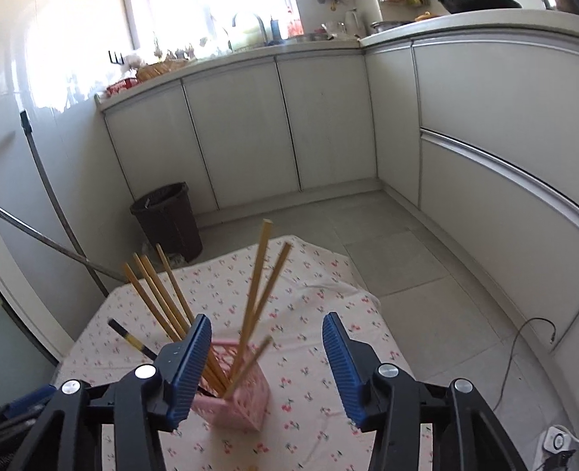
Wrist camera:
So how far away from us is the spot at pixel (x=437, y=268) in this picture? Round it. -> About 0.80 metres.
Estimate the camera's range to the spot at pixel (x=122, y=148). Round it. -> About 1.00 metres.
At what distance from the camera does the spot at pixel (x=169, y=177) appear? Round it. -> About 1.12 metres.
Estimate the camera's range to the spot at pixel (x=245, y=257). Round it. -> About 0.56 metres.
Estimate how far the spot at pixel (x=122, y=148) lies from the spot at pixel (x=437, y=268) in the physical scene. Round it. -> About 1.38 metres.
